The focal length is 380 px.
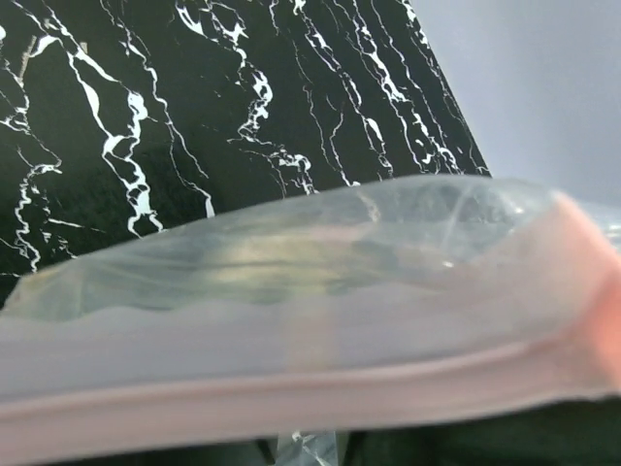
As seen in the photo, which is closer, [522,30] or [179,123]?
[179,123]

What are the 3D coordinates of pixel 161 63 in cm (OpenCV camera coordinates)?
(-11.5, -13.2, 28.6)

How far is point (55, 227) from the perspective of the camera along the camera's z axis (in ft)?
0.777

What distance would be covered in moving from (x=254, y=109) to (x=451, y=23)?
0.321 meters

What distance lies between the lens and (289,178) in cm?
33.1

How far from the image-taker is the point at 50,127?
0.796 ft

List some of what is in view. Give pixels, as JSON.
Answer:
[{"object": "pink zip strip", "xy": [292, 398]}]

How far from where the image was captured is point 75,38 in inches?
10.13

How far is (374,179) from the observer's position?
0.382m

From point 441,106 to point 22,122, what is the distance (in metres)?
0.411

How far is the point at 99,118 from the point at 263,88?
0.442 ft

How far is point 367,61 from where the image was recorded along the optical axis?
1.311 ft

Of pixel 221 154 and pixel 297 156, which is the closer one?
pixel 221 154

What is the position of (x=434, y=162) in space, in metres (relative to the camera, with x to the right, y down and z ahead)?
(0.140, -0.085, 0.432)

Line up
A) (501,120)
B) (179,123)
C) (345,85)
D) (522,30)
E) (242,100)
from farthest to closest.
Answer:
(501,120)
(522,30)
(345,85)
(242,100)
(179,123)

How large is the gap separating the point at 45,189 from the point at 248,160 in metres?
0.143

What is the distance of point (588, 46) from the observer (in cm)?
40.0

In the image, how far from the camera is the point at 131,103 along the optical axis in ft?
0.888
